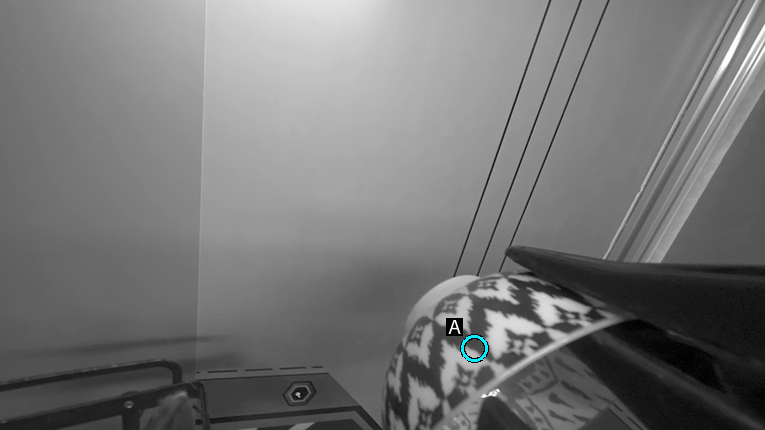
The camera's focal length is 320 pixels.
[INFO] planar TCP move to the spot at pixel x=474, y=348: Right: 44 mm / up: 13 mm
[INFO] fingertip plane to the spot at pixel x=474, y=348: 12 mm
